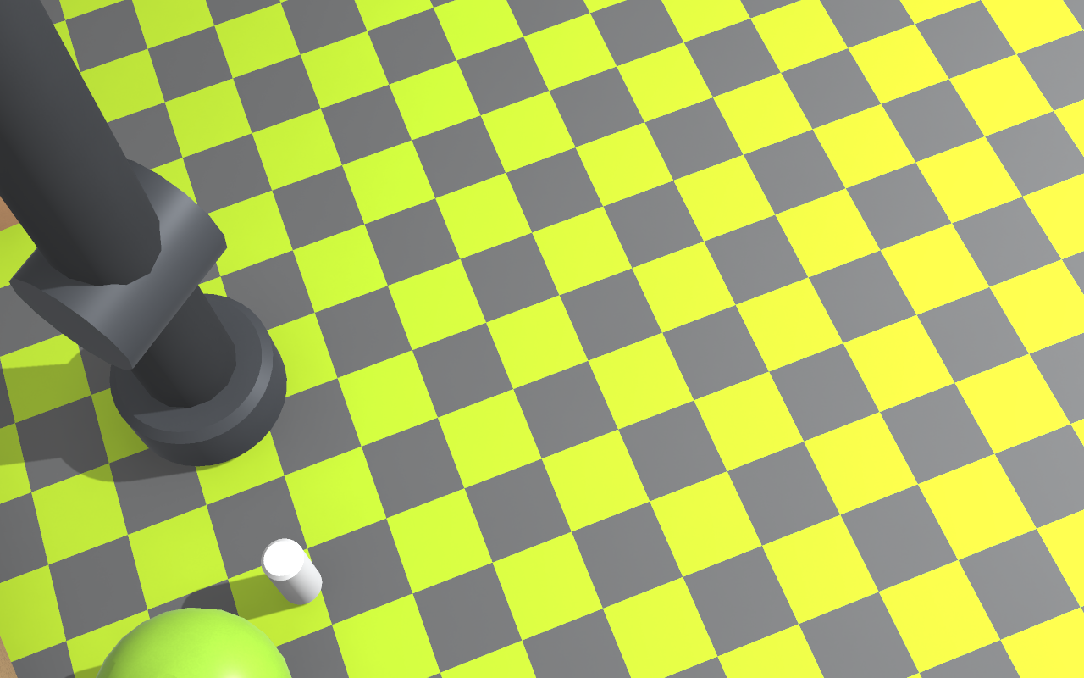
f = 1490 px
- Please identify which of point (454, 601) and point (24, 241) is nearest the camera.
- Point (454, 601).
- How far is point (245, 425) from me, looking through this camera? Round it.
- Around 0.65 m.
- If you measured straight from the cylinder at (291, 571) to point (199, 266) with a ruler, what would you get? Round it.
- Around 0.13 m.
- closest to cam between point (486, 348) and point (171, 252)?
- Point (171, 252).
- Find out if the cylinder at (291, 571) is farther than 0.3 m from the camera
Yes or no?
- Yes.
